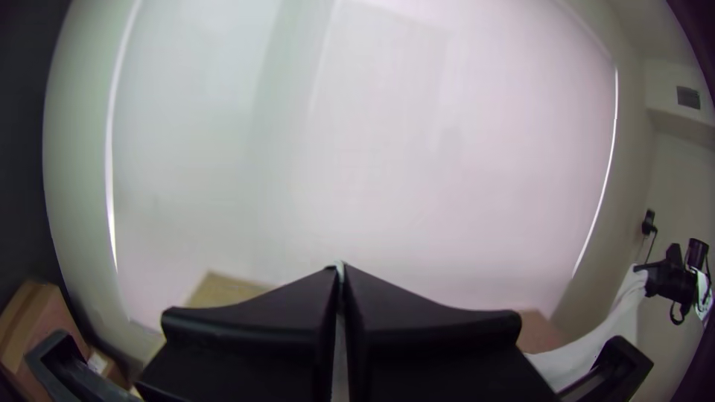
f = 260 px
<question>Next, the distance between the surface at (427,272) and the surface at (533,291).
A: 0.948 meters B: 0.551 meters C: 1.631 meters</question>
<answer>B</answer>
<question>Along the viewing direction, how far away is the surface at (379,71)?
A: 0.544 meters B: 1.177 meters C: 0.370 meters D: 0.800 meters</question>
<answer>A</answer>
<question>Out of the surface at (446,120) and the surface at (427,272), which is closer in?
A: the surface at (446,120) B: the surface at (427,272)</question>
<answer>A</answer>
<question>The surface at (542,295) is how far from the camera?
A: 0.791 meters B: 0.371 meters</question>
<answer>A</answer>
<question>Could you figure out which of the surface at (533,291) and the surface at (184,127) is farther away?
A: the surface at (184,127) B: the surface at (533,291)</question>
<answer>B</answer>
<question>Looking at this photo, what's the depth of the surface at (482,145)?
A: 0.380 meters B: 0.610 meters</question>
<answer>B</answer>
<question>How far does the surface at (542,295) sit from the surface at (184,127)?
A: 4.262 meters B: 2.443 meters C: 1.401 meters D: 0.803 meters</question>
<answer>C</answer>
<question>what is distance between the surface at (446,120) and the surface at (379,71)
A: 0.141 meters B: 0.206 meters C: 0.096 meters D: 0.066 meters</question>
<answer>B</answer>
